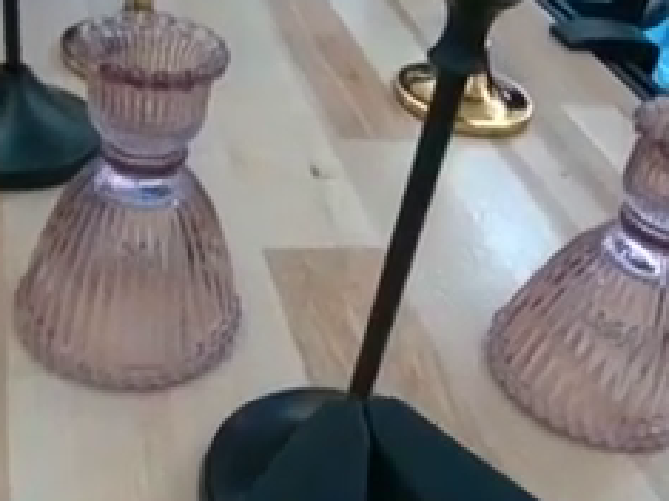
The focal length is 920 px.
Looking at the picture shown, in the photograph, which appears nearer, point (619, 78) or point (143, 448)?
point (143, 448)

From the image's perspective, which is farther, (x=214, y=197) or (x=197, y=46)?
(x=214, y=197)

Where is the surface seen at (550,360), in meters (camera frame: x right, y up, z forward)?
(0.066, -0.034, 0.288)

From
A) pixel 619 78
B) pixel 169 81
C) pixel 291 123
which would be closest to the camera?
pixel 169 81

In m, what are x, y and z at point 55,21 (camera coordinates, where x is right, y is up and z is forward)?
(-0.137, 0.112, 0.448)

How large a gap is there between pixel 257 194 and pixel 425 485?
28.3 centimetres

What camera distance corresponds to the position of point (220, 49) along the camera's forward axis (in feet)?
0.803

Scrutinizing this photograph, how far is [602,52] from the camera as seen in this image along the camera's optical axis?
0.535m

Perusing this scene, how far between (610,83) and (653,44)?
0.056 meters

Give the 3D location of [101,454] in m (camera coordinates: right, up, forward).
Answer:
(-0.064, -0.055, 0.245)

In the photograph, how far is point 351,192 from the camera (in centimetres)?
37.2

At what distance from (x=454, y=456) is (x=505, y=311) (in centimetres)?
22.5

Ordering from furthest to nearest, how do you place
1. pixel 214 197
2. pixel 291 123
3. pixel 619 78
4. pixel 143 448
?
pixel 619 78, pixel 291 123, pixel 214 197, pixel 143 448

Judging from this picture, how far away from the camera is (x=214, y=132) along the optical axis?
0.390 metres

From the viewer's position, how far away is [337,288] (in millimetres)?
322

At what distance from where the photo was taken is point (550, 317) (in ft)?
0.953

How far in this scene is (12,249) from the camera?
30.6 cm

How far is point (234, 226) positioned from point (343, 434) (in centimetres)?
25.1

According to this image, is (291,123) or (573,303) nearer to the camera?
(573,303)

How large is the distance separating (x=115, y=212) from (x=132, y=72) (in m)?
0.044

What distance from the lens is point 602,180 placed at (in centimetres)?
41.9

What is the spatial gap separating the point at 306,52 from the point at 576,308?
234 millimetres

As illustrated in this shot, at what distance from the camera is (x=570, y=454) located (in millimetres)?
280
